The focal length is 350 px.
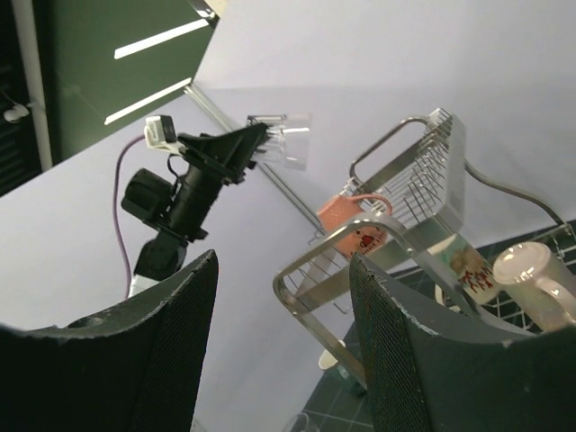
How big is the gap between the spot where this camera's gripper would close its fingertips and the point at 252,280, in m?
0.938

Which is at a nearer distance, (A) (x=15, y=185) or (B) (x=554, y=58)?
(B) (x=554, y=58)

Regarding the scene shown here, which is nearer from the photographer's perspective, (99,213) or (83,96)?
(99,213)

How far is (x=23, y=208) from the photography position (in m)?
0.835

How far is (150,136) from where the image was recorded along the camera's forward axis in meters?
0.508

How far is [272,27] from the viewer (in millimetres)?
890

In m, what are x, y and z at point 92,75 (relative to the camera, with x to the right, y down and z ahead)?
(-1.124, -0.802, 1.989)

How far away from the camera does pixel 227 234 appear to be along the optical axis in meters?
1.075

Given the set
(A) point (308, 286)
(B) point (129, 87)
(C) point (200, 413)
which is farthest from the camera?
(B) point (129, 87)

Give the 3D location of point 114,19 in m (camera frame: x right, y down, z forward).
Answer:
(-0.828, -0.931, 1.652)

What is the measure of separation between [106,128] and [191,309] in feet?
8.547

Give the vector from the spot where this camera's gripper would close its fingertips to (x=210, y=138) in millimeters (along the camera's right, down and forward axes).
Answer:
(-107, -125, 337)

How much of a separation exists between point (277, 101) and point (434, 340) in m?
1.033

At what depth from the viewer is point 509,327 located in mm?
368

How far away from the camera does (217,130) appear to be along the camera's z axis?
1.184 m

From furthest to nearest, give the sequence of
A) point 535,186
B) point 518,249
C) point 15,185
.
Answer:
1. point 15,185
2. point 535,186
3. point 518,249

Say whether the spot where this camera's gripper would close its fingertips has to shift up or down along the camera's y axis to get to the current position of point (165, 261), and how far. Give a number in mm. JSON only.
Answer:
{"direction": "down", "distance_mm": 51}

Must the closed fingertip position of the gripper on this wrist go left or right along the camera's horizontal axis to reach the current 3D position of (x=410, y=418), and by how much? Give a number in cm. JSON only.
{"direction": "right", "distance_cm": 2.9}

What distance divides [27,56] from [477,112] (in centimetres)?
215.4

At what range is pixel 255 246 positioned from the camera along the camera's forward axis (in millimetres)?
1107

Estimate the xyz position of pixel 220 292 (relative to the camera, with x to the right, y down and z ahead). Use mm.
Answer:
(-195, 218, 1005)

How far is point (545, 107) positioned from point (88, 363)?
839mm

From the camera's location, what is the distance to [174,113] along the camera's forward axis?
1.129 m

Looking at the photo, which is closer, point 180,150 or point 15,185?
point 180,150

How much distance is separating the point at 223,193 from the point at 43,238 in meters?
0.491

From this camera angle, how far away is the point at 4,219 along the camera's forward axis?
809 mm

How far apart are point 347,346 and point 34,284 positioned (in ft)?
2.713
